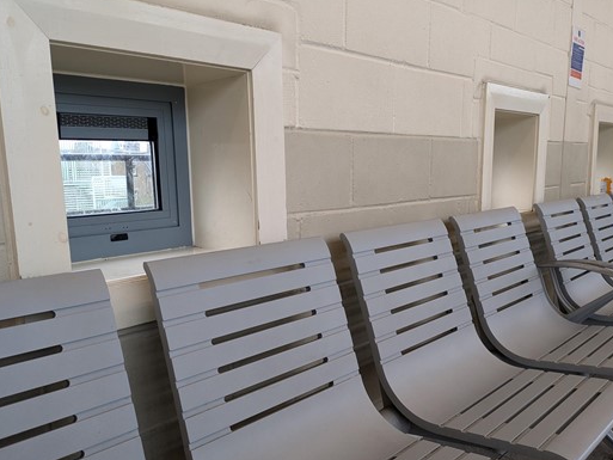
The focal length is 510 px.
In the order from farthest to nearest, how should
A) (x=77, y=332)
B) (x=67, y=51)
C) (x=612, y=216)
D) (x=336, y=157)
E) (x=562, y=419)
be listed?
(x=612, y=216) > (x=336, y=157) > (x=562, y=419) > (x=67, y=51) > (x=77, y=332)

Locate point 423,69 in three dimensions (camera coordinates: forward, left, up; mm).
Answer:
(2184, -494, 676)

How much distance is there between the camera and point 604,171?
15.0 feet

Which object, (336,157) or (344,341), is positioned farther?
(336,157)

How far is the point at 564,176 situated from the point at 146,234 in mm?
2999

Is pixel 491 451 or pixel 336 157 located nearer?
pixel 491 451

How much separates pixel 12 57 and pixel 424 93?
161cm

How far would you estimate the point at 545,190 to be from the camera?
3.28 m

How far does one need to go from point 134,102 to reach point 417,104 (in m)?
1.18

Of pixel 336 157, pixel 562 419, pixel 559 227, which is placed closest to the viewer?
pixel 562 419

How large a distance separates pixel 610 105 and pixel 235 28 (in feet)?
12.2

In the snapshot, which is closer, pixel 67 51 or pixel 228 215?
pixel 67 51

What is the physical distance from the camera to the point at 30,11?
1078 mm

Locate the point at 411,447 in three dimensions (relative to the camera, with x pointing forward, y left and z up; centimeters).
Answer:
(136, -28, -58)

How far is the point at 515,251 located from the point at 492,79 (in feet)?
2.98

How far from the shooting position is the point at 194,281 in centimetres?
120

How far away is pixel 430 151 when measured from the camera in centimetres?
227

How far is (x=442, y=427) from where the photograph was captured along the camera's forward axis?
4.70 feet

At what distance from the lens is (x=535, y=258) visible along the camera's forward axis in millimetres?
3216

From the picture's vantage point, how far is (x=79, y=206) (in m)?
1.48

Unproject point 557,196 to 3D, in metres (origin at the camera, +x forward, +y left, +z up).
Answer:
(3.46, -1.68, 0.22)

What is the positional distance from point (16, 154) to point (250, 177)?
2.17 feet

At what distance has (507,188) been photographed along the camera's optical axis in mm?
3268
